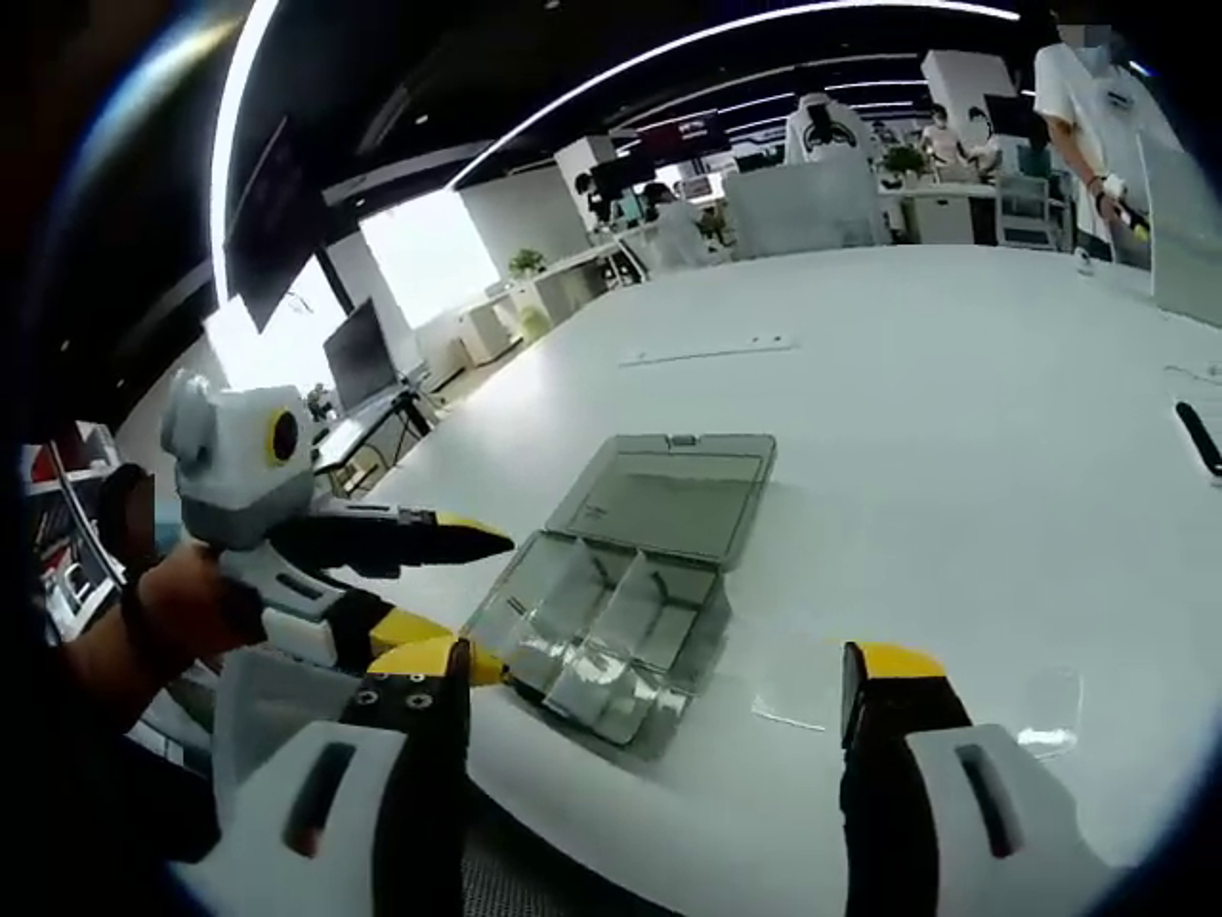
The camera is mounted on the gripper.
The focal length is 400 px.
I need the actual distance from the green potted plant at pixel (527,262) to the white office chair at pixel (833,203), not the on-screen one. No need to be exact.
4009 mm.
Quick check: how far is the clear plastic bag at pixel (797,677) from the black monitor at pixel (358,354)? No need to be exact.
1105 mm.
